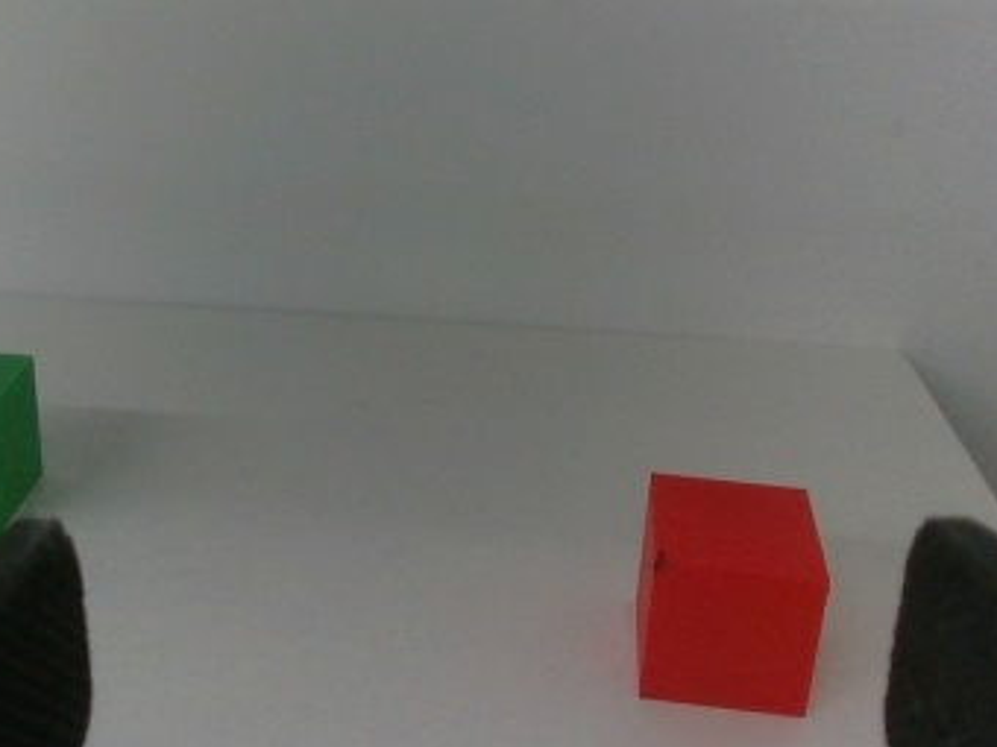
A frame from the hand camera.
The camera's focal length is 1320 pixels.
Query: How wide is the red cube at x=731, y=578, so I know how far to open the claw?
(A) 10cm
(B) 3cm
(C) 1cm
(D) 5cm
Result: (D) 5cm
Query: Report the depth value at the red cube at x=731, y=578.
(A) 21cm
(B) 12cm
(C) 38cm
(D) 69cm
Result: (C) 38cm
